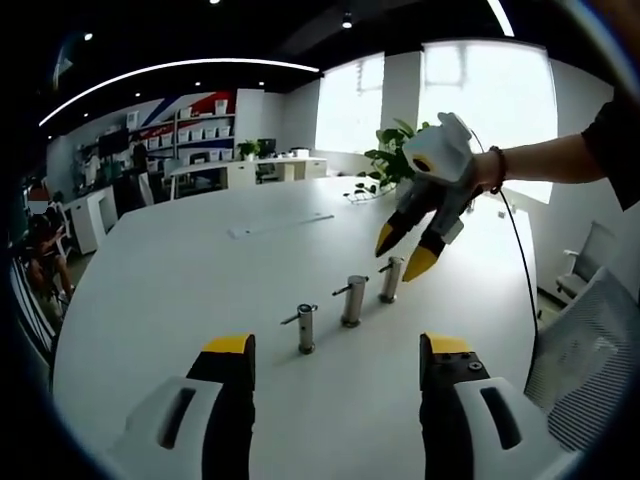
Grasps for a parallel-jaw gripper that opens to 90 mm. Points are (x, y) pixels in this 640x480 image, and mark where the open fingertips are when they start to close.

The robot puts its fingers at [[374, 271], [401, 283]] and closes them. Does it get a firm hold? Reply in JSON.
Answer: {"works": true}

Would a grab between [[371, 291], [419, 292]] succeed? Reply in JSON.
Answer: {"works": false, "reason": "misses"}

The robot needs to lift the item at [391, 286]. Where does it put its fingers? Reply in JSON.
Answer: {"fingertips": [[367, 277], [411, 277]]}

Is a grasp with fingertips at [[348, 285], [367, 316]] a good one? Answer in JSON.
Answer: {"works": true}

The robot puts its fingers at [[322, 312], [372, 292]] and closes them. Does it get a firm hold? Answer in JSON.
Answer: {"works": true}

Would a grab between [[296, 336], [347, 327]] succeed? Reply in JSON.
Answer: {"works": false, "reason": "finger_hits_object"}

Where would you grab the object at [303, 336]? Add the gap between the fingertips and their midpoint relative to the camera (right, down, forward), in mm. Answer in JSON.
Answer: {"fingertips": [[274, 335], [326, 326]], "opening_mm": 52, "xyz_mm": [-31, 86, 193]}

